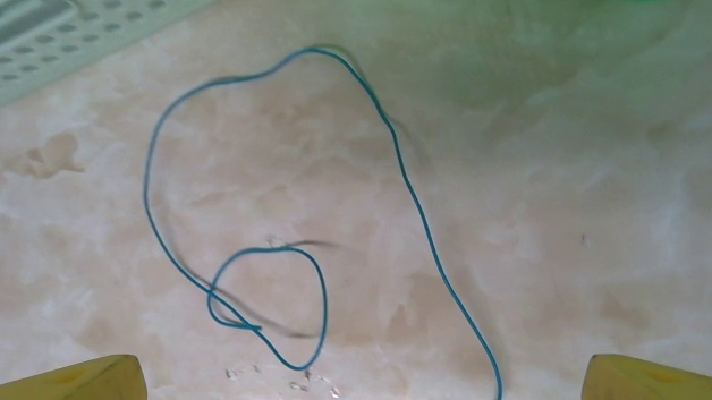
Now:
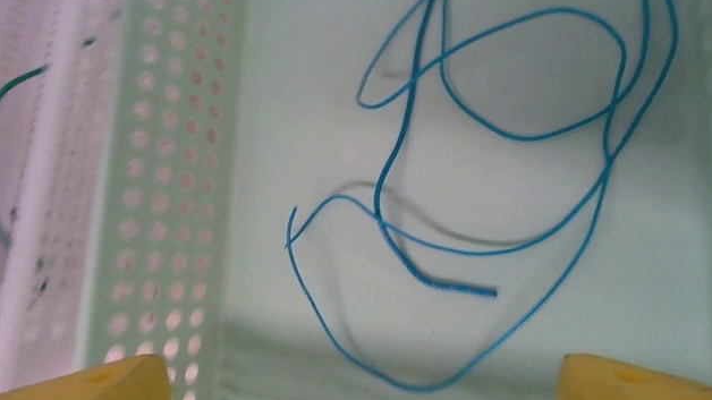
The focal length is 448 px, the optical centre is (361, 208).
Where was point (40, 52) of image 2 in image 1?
out of view
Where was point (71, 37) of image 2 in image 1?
out of view
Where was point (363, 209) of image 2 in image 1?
out of view
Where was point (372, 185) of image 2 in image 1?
out of view
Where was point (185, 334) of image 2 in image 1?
out of view
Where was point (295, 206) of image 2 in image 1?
out of view
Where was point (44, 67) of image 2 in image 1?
out of view
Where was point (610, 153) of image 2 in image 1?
out of view
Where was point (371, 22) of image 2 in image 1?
out of view
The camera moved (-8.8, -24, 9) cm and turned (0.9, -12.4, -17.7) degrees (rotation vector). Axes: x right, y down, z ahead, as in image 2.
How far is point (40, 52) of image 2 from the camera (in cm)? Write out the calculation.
In image 1: out of view, so can't triangulate
Depth ≈ 38.0 cm
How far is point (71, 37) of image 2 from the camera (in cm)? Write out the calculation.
In image 1: out of view, so can't triangulate
Depth ≈ 19.3 cm
